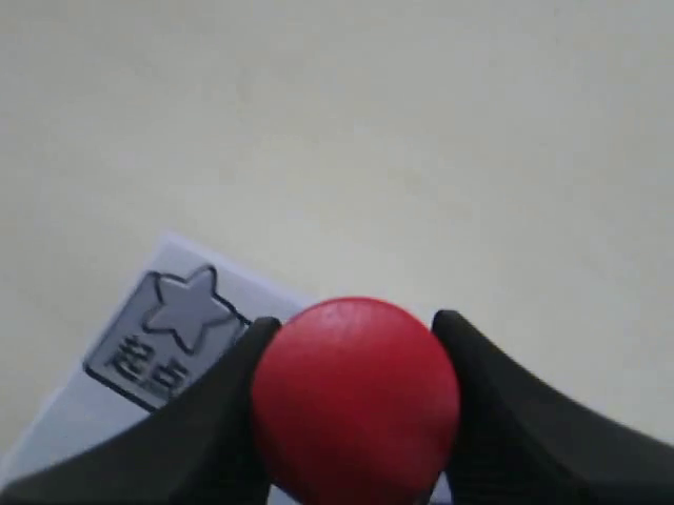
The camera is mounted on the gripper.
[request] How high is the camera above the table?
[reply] 8.3 inches
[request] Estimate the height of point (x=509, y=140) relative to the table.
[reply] 0.0 inches
